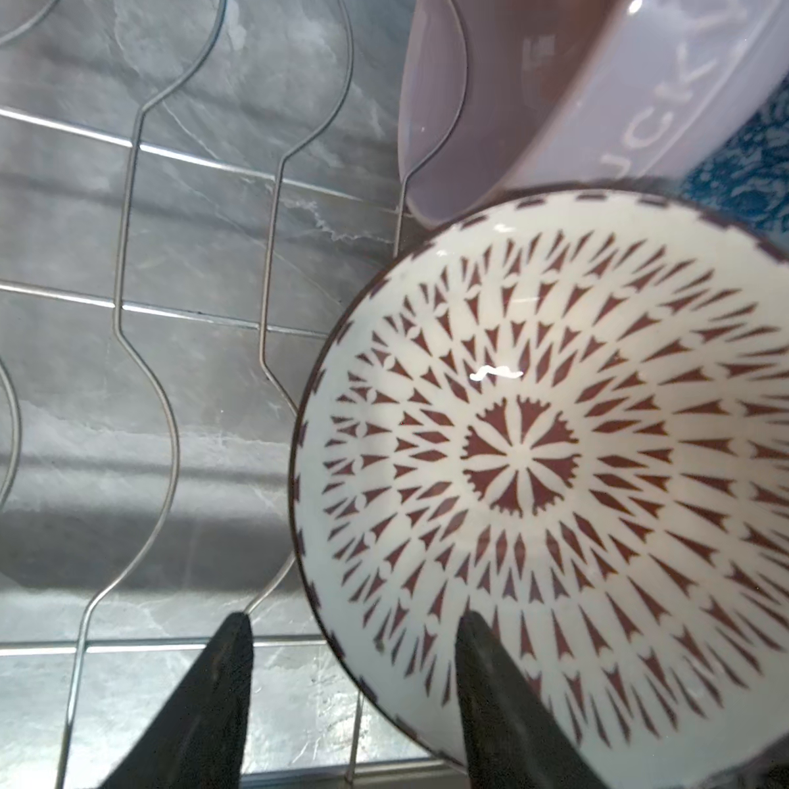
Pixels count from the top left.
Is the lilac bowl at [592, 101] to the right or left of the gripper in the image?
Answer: Right.
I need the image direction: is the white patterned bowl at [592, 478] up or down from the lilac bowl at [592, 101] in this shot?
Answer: Down.
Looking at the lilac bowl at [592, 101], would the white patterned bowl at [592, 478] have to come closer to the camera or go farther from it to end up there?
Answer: Closer.
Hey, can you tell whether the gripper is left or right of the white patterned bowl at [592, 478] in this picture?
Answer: Left.
